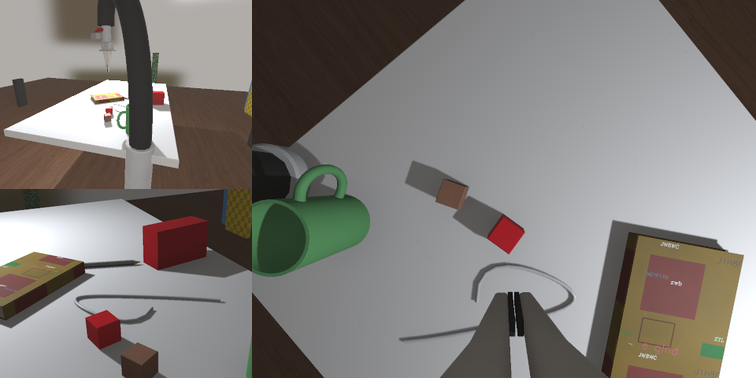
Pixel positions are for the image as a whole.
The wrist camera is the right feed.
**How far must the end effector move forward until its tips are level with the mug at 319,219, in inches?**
Something like 4.6 inches.

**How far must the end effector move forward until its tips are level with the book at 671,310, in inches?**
Something like 7.2 inches.

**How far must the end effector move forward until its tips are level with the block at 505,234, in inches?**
Something like 6.9 inches.

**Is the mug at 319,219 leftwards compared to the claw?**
Yes

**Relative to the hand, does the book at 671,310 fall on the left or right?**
Pretty sure it's right.

